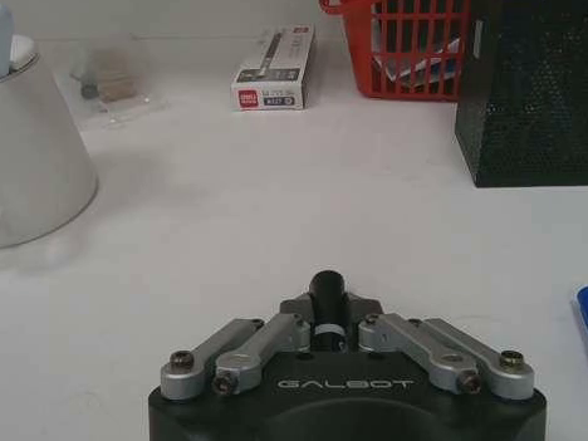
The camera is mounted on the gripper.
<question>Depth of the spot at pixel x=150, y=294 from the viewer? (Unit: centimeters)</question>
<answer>24.7 cm.</answer>
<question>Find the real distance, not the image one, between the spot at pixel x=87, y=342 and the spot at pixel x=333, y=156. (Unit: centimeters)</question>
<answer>18.9 cm.</answer>
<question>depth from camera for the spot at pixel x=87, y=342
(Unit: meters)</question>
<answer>0.227 m.</answer>
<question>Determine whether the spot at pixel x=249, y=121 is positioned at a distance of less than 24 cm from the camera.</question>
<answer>No.</answer>
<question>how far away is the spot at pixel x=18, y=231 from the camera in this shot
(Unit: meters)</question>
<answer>0.276 m.</answer>
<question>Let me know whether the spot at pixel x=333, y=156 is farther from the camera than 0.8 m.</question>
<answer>No.</answer>
